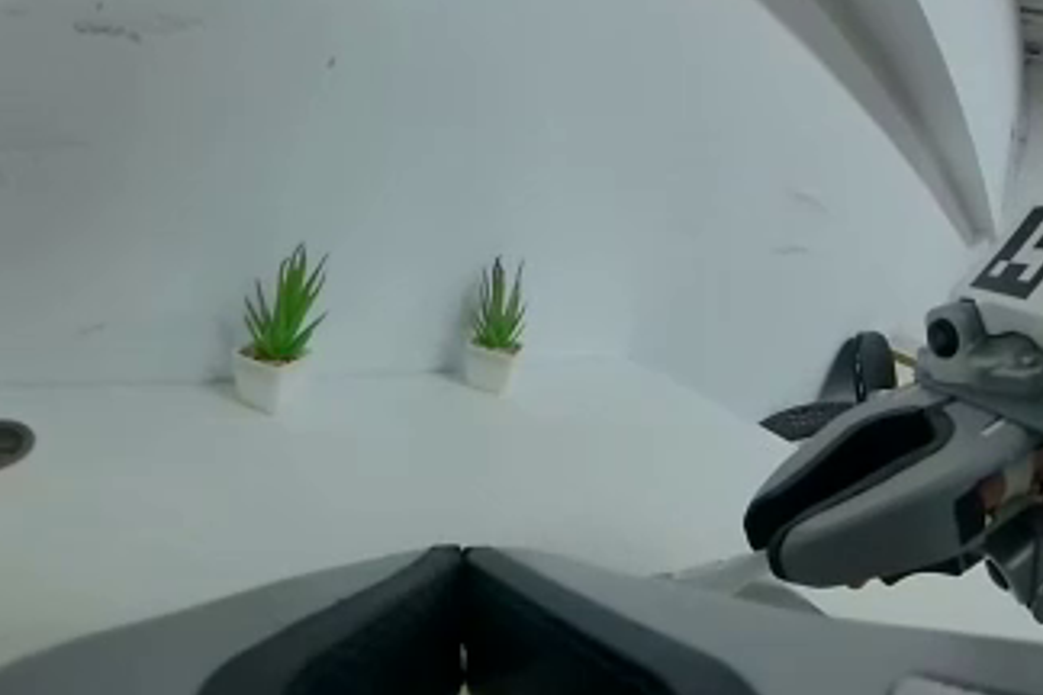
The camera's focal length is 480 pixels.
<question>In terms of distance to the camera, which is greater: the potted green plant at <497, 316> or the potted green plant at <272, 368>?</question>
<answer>the potted green plant at <497, 316></answer>
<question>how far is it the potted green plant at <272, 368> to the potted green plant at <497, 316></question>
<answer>about 232 mm</answer>
